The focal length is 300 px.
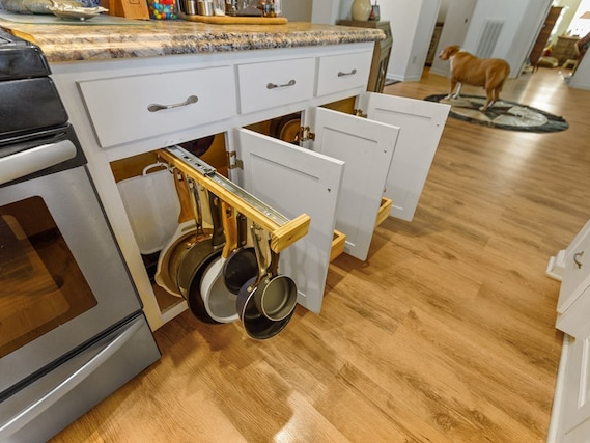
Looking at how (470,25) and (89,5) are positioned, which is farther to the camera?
(470,25)

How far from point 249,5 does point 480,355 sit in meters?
1.61

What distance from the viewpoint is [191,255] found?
0.93 metres

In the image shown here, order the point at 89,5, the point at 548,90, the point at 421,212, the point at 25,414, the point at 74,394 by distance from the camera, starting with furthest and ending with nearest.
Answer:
the point at 548,90 → the point at 421,212 → the point at 89,5 → the point at 74,394 → the point at 25,414

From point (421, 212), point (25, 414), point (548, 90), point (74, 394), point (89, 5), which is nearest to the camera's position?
point (25, 414)

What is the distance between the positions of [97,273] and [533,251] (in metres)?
1.95

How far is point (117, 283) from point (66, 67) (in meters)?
0.47

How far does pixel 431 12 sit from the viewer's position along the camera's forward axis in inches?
186

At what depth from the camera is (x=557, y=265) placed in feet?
4.73

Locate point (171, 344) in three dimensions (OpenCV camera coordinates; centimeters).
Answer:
(-44, 44, 107)

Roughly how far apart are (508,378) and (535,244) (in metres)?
0.95

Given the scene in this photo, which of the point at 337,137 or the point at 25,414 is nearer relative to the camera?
the point at 25,414

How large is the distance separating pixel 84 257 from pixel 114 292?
13 cm

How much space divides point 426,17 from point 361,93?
14.9 ft

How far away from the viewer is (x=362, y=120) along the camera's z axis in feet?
3.50

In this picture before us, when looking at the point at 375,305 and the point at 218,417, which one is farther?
the point at 375,305

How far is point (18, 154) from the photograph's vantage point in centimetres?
47

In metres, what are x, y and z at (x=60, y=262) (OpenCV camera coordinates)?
(-0.48, 0.09, 0.62)

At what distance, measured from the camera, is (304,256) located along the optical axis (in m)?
1.07

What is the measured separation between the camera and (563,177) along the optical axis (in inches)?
93.0

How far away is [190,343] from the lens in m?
1.08

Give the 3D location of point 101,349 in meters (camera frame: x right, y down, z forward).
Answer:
(-0.50, 0.33, 0.77)

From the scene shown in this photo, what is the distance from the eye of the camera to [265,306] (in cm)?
81
